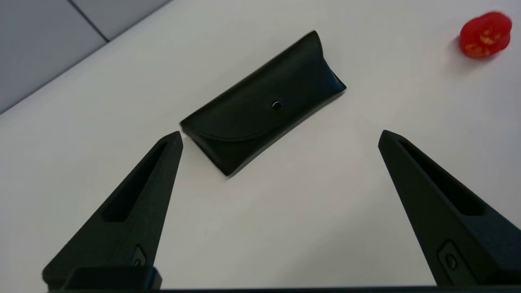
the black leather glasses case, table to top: 4.1 centimeters
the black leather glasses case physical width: 7.0 centimeters
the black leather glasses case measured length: 15.9 centimeters
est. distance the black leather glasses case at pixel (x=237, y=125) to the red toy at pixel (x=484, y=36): 27.4 centimeters
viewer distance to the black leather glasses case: 26.2 centimeters
